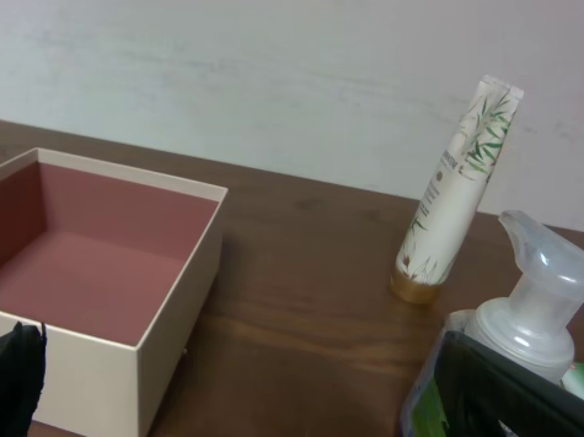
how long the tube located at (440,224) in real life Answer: 20.3cm.
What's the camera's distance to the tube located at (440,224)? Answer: 33.5cm.
